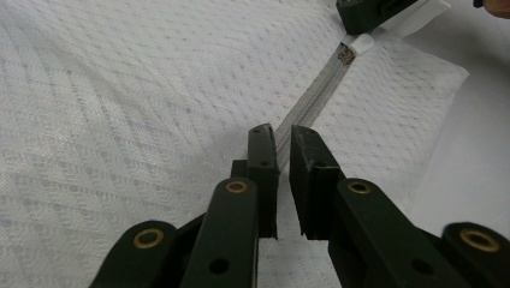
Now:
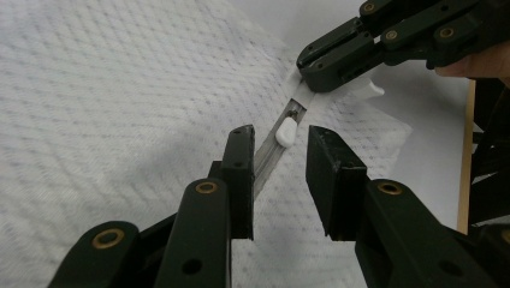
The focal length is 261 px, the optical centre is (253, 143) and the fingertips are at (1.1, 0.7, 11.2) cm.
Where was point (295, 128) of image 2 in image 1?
[345, 71]
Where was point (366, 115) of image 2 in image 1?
[418, 60]
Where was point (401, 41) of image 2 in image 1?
out of view
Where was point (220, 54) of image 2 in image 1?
out of view
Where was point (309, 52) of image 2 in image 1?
out of view
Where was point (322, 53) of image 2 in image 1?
out of view
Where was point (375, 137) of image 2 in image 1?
[431, 78]
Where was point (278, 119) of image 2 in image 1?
[329, 60]
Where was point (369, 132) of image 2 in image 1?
[424, 74]
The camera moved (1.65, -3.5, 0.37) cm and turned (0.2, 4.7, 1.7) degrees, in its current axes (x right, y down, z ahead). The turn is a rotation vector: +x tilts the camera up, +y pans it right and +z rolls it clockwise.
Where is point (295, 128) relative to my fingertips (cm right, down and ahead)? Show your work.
Same point in image 1: (345, 71)
Lens distortion: small
Corrected for the turn = (345, 71) rotated by (-0.2, -4.7, -1.7) degrees = (319, 71)
Disparity in y = 71 − 128 = -57 px
Pixels from centre = 71 − 143 = -72 px
Depth = (focal length × move down − pixels from centre × move ahead) ÷ disparity = (261 × (-3.5) − (-72) × 0.37) ÷ (-57) = (-913.5 − (-26.64)) ÷ (-57) = -886.86 ÷ (-57) = 15.6 cm
Right of the camera = (x − centre x) × depth ÷ focal length = (295 − 253) × 15.6 ÷ 261 = 2.5 cm
Down from the camera = (y − centre y) × depth ÷ focal length = (128 − 143) × 15.6 ÷ 261 = -0.9 cm
Offset = (right, down, depth) − fingertips = (2.5, -0.9, 15.6) − (1.1, 0.7, 11.2) = (1.4, -1.6, 4.4) cm
Between the fingers? no
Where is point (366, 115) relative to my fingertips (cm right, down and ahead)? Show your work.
Same point in image 1: (418, 60)
Lens distortion: small
Corrected for the turn = (418, 60) rotated by (-0.2, -4.7, -1.7) degrees = (387, 60)
Disparity in y = 60 − 115 = -55 px
Pixels from centre = 60 − 143 = -83 px
Depth = (focal length × move down − pixels from centre × move ahead) ÷ disparity = (261 × (-3.5) − (-83) × 0.37) ÷ (-55) = (-913.5 − (-30.71)) ÷ (-55) = -882.79 ÷ (-55) = 16.1 cm
Right of the camera = (x − centre x) × depth ÷ focal length = (366 − 253) × 16.1 ÷ 261 = 7.0 cm
Down from the camera = (y − centre y) × depth ÷ focal length = (115 − 143) × 16.1 ÷ 261 = -1.7 cm
Offset = (right, down, depth) − fingertips = (7.0, -1.7, 16.1) − (1.1, 0.7, 11.2) = (5.9, -2.4, 4.9) cm
Between the fingers? no
